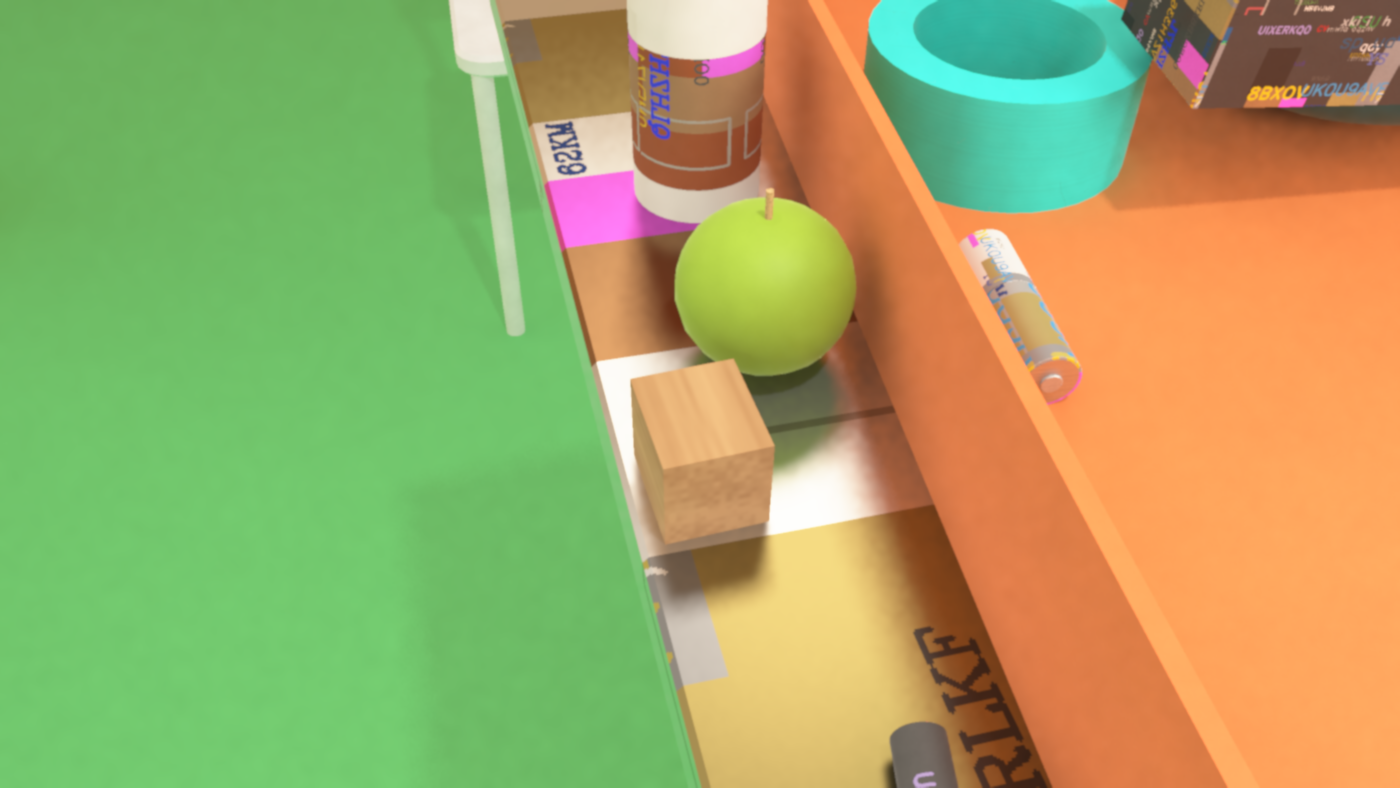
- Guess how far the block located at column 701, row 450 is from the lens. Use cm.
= 33.2
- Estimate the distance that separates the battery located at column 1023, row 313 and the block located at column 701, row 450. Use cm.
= 12.8
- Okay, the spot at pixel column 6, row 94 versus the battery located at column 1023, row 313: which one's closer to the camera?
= battery located at column 1023, row 313
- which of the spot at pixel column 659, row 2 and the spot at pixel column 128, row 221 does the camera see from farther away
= spot at pixel column 128, row 221
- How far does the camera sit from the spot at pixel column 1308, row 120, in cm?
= 52.0
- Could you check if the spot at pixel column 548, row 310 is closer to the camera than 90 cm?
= nope
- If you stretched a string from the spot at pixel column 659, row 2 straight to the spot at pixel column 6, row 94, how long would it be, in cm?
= 238.9
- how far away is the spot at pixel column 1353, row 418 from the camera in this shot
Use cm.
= 38.4
